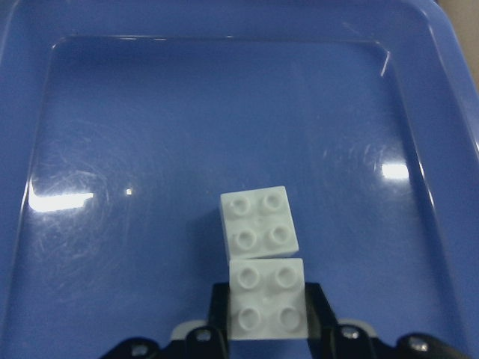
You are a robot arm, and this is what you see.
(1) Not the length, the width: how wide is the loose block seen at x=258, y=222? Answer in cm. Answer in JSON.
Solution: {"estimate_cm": 3.2}
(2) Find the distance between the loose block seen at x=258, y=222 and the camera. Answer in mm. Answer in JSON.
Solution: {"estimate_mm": 161}
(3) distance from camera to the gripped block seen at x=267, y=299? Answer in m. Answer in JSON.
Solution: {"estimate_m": 0.143}
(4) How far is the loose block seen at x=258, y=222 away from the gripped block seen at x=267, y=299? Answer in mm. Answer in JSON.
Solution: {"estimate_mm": 35}
